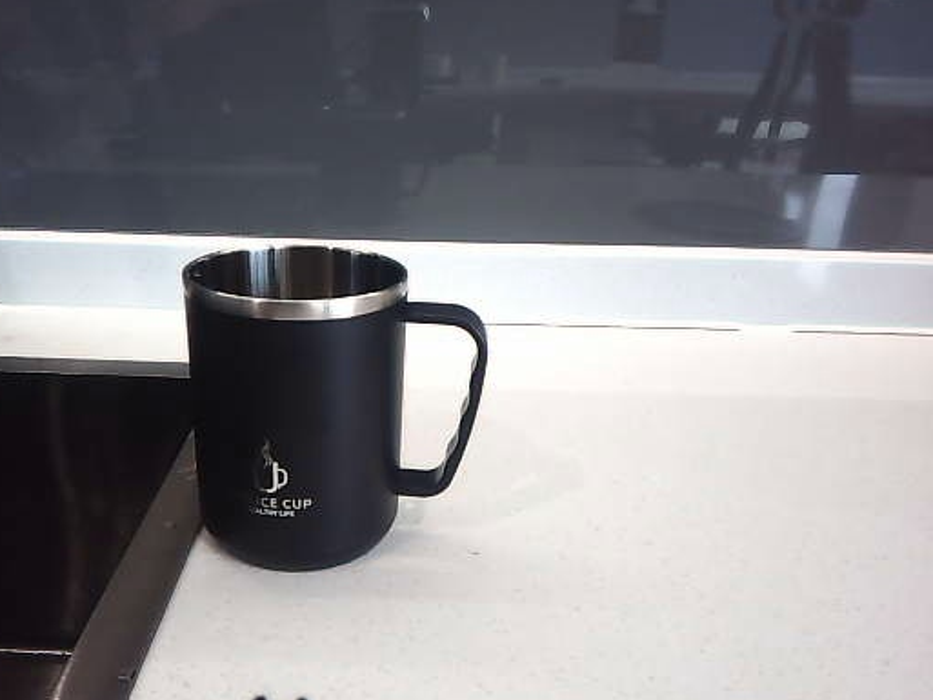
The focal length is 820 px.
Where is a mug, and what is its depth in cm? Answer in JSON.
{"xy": [297, 328], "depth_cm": 27.7}
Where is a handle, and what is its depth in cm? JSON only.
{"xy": [413, 482], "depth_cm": 33.5}
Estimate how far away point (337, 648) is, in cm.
28.0
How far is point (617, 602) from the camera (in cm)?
30.6
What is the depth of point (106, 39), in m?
0.557
